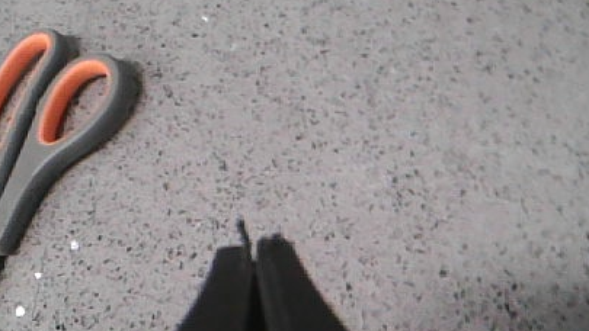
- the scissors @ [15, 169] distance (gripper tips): 208 millimeters
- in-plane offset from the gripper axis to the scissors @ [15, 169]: left: 100 millimeters; down: 59 millimeters
